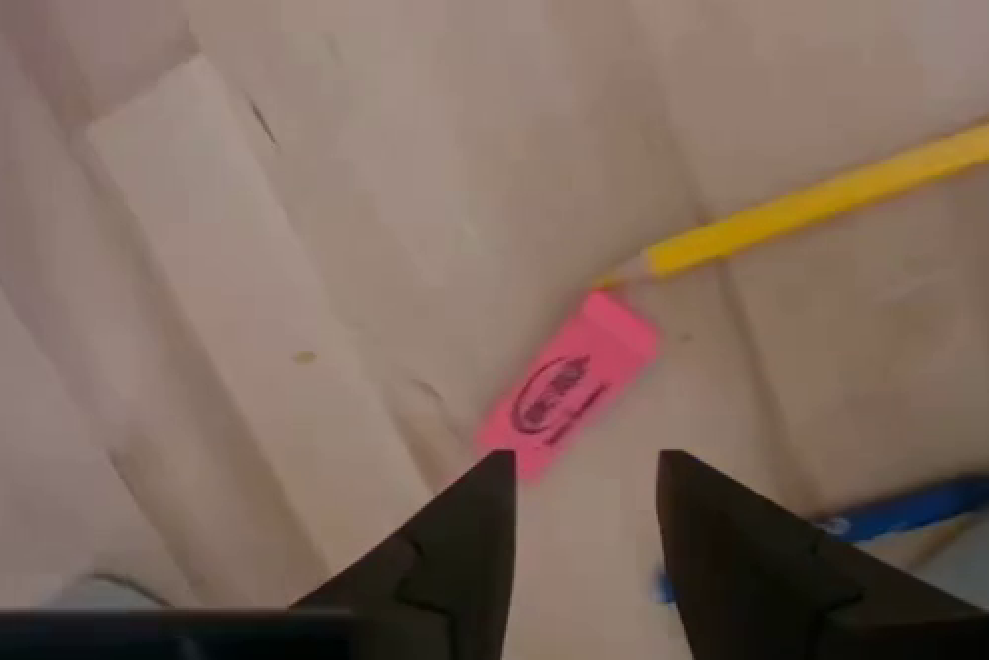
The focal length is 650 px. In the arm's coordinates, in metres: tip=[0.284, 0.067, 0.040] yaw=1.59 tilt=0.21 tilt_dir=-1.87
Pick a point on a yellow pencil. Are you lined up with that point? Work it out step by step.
Yellow pencil: at (920, 168)
Where the gripper would land: (621, 389)
Gap right in the picture ≈ 0.057 m
Gap up in the picture ≈ 0.050 m
Picture right, in the arm's axes = (cos(yaw), sin(yaw)) = (cos(1.59), sin(1.59)) = (-0.019, 1.000)
Picture up, in the arm's axes = (-sin(yaw), cos(yaw)) = (-1.000, -0.019)
Move = gap right · picture right + gap up · picture up = 0.057 · (-0.019, 1.000) + 0.050 · (-1.000, -0.019) = (-0.051, 0.056) m
Goal = tip + move = (0.284, 0.067) + (-0.051, 0.056) = (0.233, 0.123) m
Length of the move = √((-0.051)² + 0.056²) = 0.076 m
Lined up (within 0.02 m)? 0.076 ≥ 0.02, so no
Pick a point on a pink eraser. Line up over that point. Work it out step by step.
Pink eraser: at (565, 391)
Where the gripper would land: (621, 389)
Gap right in the picture ≈ -0.014 m
Gap up in the picture ≈ -0.002 m
Picture right, in the arm's axes = (cos(yaw), sin(yaw)) = (cos(1.59), sin(1.59)) = (-0.019, 1.000)
Picture up, in the arm's axes = (-sin(yaw), cos(yaw)) = (-1.000, -0.019)
Move = gap right · picture right + gap up · picture up = -0.014 · (-0.019, 1.000) + (-0.002) · (-1.000, -0.019) = (0.002, -0.014) m
Goal = tip + move = (0.284, 0.067) + (0.002, -0.014) = (0.286, 0.053) m
Length of the move = √(0.002² + (-0.014)²) = 0.014 m
Lined up before the move (within 0.02 m)? 0.014 < 0.02, so yes
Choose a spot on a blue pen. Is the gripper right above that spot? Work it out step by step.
Blue pen: at (910, 507)
Where the gripper would land: (621, 389)
Gap right in the picture ≈ 0.068 m
Gap up in the picture ≈ -0.025 m
Picture right, in the arm's axes = (cos(yaw), sin(yaw)) = (cos(1.59), sin(1.59)) = (-0.019, 1.000)
Picture up, in the arm's axes = (-sin(yaw), cos(yaw)) = (-1.000, -0.019)
Move = gap right · picture right + gap up · picture up = 0.068 · (-0.019, 1.000) + (-0.025) · (-1.000, -0.019) = (0.024, 0.068) m
Goal = tip + move = (0.284, 0.067) + (0.024, 0.068) = (0.308, 0.135) m
Length of the move = √(0.024² + 0.068²) = 0.072 m
Lined up (within 0.02 m)? 0.072 ≥ 0.02, so no
